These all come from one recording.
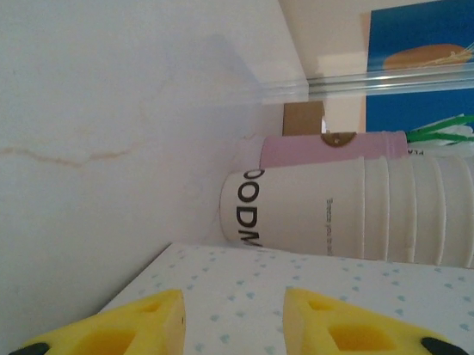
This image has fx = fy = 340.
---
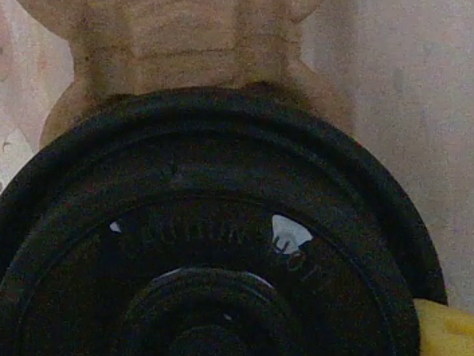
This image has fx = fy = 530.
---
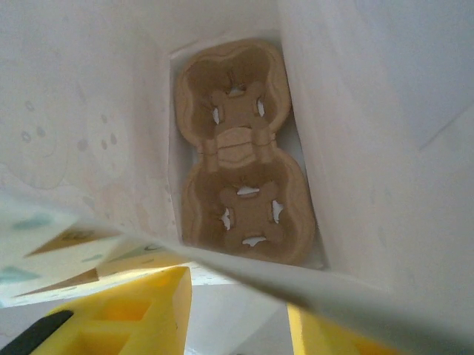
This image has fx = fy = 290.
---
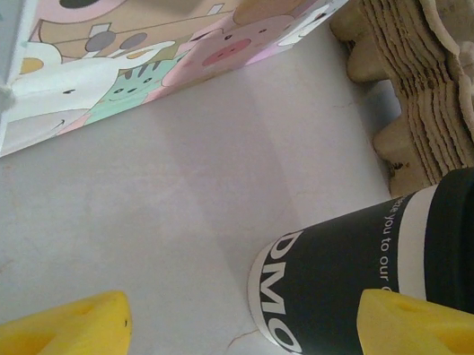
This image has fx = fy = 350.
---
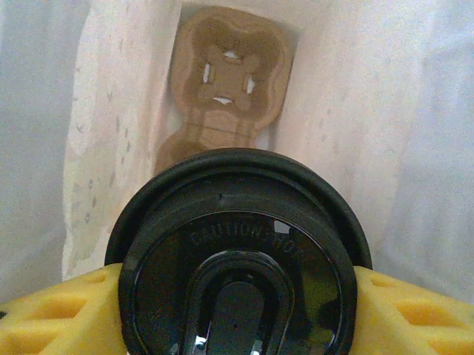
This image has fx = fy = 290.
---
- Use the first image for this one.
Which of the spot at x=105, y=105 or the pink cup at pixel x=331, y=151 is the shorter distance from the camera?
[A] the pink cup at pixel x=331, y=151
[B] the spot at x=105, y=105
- [B] the spot at x=105, y=105
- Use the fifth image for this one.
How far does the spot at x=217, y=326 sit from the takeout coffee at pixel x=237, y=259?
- 2.0 centimeters
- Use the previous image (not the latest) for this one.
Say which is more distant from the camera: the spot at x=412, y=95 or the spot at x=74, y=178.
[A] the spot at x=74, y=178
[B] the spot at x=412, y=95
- [B] the spot at x=412, y=95
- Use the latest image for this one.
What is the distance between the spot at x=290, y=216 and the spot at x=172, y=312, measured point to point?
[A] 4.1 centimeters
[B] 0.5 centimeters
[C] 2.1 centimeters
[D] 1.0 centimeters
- [A] 4.1 centimeters
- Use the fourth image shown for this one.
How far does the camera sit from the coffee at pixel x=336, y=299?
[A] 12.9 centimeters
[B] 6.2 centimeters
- [A] 12.9 centimeters
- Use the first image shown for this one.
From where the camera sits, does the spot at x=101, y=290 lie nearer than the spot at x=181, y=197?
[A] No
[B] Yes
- [B] Yes
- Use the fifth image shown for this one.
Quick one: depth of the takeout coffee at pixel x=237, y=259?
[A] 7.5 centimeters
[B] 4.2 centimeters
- [A] 7.5 centimeters
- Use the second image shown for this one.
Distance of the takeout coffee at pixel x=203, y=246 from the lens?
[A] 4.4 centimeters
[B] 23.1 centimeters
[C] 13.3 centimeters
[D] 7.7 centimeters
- [D] 7.7 centimeters
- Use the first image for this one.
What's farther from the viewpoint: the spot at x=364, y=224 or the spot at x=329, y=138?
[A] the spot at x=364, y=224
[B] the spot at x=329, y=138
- [B] the spot at x=329, y=138
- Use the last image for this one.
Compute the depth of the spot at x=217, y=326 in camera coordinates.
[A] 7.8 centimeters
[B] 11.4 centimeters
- [A] 7.8 centimeters
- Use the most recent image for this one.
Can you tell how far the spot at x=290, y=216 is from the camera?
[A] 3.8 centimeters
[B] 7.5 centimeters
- [B] 7.5 centimeters
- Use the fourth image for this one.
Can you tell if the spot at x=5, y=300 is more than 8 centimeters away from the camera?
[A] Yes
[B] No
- [A] Yes
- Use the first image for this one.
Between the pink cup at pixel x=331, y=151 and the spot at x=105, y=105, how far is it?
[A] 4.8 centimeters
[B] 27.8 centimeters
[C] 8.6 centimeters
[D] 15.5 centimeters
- [B] 27.8 centimeters
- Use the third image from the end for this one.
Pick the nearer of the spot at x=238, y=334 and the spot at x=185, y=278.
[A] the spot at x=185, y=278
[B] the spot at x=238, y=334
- [A] the spot at x=185, y=278
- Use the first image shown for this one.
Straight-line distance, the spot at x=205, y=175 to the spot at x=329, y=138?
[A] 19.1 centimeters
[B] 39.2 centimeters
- [A] 19.1 centimeters
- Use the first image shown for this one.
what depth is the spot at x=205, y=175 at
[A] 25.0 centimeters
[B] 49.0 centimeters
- [A] 25.0 centimeters
